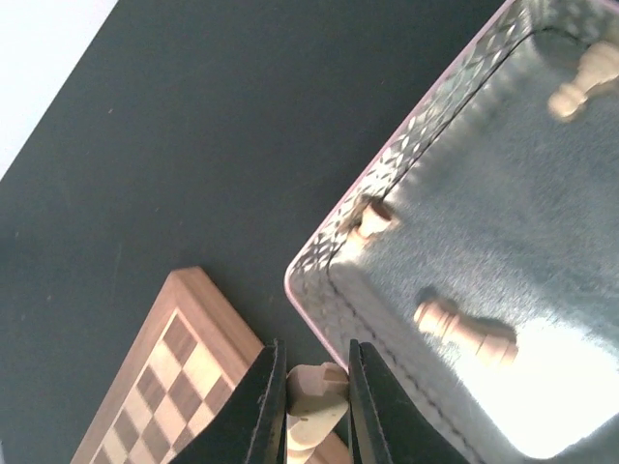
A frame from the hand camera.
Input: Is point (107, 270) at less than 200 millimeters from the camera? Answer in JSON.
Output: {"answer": false}
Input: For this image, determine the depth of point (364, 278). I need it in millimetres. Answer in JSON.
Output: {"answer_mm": 223}
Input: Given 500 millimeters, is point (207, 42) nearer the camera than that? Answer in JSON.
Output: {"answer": true}
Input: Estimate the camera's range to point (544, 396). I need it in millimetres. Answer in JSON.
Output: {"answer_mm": 176}
